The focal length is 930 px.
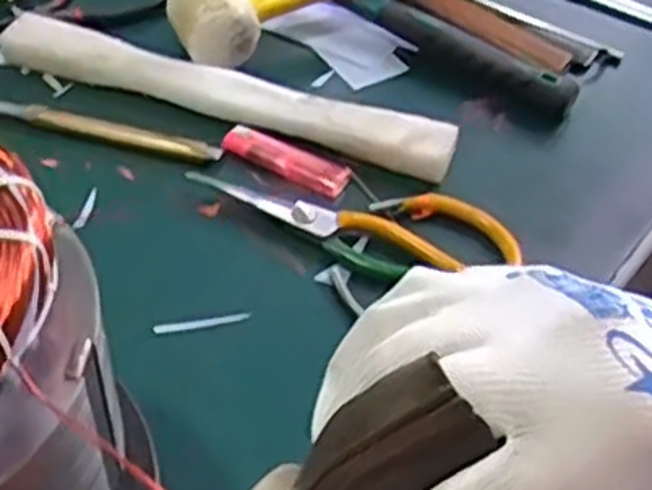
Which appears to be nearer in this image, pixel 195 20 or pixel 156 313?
pixel 156 313

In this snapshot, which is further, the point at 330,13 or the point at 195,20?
the point at 330,13

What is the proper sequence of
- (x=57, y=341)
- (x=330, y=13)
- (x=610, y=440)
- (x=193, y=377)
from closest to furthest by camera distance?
(x=610, y=440), (x=57, y=341), (x=193, y=377), (x=330, y=13)

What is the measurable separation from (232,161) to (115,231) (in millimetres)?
81

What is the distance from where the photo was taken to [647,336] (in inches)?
7.65

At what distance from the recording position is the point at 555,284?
21.1 cm

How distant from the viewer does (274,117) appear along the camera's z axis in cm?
56.3

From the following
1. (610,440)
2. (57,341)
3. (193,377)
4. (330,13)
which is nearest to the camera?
(610,440)

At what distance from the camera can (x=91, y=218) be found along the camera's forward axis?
524mm

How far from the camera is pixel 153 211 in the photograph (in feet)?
1.724

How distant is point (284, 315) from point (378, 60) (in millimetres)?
229

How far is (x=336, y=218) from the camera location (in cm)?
51.7

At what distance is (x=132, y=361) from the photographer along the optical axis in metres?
0.453

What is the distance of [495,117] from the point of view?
1.946 feet

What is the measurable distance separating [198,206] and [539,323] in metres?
0.345

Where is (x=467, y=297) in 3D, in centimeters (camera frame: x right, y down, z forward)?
(3.4, 1.2, 22.2)

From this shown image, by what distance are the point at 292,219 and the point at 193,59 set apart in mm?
145

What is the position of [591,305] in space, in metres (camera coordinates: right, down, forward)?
(0.056, 0.013, 0.199)

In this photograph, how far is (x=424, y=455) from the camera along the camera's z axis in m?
0.192

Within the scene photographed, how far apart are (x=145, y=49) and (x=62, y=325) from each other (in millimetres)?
331

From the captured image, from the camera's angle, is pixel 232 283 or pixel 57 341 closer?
pixel 57 341

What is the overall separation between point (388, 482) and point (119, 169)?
0.385 m

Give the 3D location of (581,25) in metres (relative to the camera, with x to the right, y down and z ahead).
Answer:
(0.190, -0.164, 0.698)
